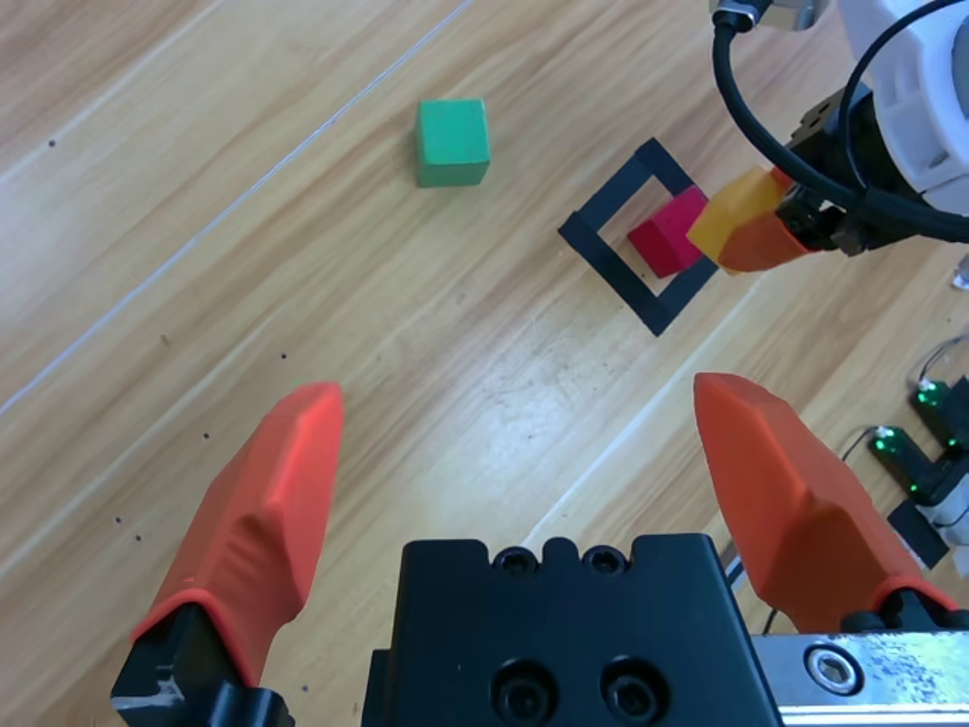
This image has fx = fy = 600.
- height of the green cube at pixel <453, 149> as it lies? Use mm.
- It stands 41 millimeters high.
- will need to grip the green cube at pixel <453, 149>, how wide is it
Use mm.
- I'd estimate 43 millimeters.
